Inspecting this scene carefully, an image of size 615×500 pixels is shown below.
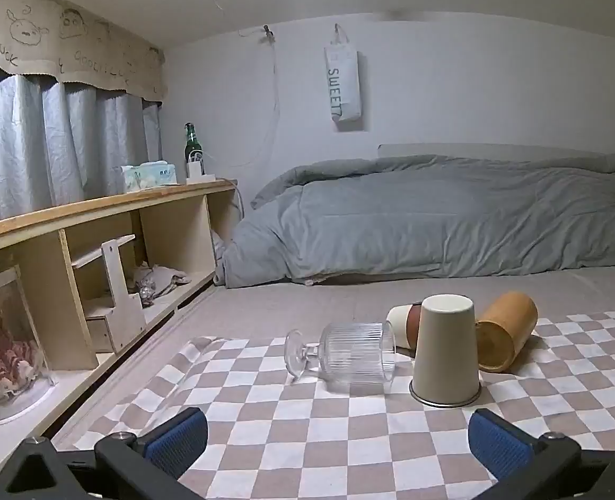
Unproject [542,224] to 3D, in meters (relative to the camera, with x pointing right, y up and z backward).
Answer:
(0.735, 0.109, -1.101)

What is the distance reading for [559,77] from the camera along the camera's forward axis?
1.305 metres

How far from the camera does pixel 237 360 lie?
531 mm

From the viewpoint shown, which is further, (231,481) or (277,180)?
(277,180)

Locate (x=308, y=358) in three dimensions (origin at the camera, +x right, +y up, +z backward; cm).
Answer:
(0.0, -13.5, -48.4)

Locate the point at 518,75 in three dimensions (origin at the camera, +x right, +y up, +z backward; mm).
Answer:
(819, 750, -1334)

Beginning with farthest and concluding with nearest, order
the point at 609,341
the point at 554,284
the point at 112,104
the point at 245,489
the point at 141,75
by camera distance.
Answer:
the point at 141,75
the point at 112,104
the point at 554,284
the point at 609,341
the point at 245,489

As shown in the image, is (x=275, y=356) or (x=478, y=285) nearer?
(x=275, y=356)

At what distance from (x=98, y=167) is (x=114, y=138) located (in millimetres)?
129

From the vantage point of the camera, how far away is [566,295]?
0.826 metres

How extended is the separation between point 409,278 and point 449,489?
0.874 meters

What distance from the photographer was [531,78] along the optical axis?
1.328 meters

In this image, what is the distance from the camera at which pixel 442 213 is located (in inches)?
44.80

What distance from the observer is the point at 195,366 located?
1.750 feet

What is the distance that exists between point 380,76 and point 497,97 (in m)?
0.466

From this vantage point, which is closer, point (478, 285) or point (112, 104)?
point (478, 285)

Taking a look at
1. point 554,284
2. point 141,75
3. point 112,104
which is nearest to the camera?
point 554,284

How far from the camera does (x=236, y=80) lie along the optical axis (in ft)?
4.837

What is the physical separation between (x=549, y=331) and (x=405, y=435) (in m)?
0.318

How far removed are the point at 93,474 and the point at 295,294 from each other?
972 millimetres

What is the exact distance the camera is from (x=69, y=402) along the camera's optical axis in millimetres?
507

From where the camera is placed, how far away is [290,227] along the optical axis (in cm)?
115.7

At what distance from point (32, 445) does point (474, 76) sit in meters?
1.653
